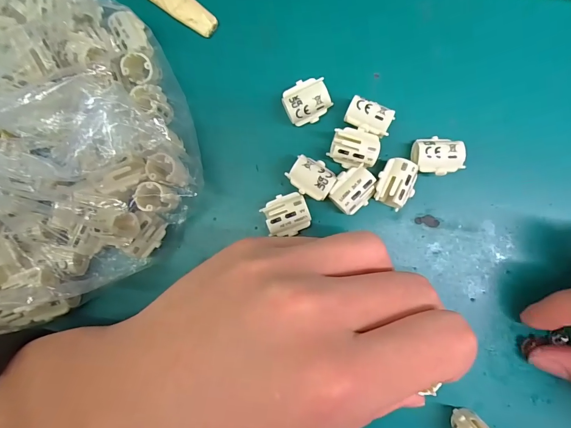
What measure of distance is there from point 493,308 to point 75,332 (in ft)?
0.635

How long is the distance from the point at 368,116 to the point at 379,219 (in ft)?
0.169

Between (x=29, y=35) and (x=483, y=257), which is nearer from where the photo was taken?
(x=29, y=35)

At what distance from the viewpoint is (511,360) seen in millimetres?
170

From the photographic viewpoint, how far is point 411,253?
6.84 inches

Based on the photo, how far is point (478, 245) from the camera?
173mm

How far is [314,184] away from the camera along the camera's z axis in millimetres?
163

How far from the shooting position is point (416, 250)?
0.569 feet

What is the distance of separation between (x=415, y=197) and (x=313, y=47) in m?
0.097

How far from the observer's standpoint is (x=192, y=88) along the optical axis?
17.8 cm

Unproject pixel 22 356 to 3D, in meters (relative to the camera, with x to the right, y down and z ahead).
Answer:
(-0.101, 0.055, 0.131)

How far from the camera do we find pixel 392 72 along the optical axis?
0.176 metres

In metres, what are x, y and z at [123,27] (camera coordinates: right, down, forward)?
(-0.079, -0.092, 0.166)

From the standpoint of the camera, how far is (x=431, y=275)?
17.3cm

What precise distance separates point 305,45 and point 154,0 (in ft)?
0.267

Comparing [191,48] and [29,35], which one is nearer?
[29,35]

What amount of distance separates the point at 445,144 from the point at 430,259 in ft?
0.190

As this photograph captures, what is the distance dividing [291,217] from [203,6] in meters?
0.119

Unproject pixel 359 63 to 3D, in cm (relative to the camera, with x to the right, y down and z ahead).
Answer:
(3.9, -7.9, 17.8)

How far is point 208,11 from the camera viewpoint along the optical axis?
0.176m

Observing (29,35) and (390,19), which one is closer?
(29,35)
